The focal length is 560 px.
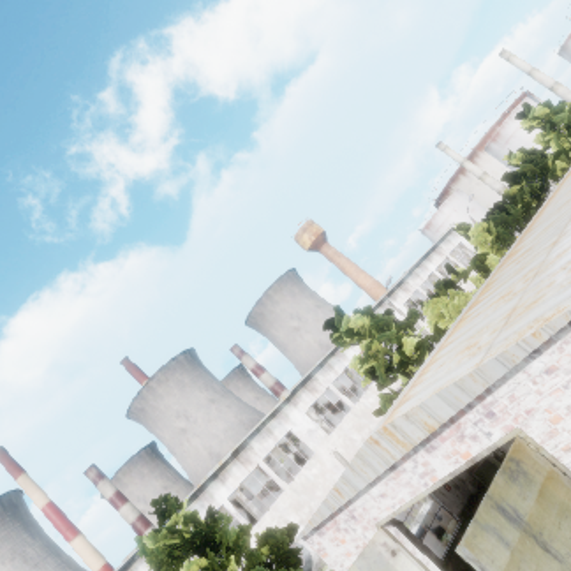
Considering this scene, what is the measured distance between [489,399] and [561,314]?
8.34ft

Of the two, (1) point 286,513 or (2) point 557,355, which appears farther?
(1) point 286,513

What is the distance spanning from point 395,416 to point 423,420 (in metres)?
0.78

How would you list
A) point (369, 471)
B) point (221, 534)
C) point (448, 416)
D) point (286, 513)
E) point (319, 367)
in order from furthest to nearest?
point (319, 367) > point (286, 513) > point (221, 534) > point (369, 471) > point (448, 416)

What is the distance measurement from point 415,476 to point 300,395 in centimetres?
3388

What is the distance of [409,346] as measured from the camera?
91.4 feet

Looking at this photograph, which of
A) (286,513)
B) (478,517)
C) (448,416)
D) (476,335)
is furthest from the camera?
(286,513)

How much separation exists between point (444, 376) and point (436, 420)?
91 cm

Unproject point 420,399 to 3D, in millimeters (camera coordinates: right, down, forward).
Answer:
(2767, 2351, 11788)

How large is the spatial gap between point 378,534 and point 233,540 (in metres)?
8.08

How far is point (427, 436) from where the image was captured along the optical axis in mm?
11804

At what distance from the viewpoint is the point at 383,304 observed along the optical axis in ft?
187

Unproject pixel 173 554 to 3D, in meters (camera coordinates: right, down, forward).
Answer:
(-4.03, 9.66, 20.19)

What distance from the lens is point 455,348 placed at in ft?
43.3

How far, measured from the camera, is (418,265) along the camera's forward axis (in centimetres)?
6291

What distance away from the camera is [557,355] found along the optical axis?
9.54 meters

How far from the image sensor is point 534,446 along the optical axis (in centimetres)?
1066

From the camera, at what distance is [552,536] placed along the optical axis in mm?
9735

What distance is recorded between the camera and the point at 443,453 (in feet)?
39.8

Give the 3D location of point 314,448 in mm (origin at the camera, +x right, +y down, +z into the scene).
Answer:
(2208, 12634, 43886)

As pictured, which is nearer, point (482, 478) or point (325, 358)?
point (482, 478)

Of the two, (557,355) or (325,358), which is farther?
(325,358)

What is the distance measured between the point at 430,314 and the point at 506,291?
19713 millimetres
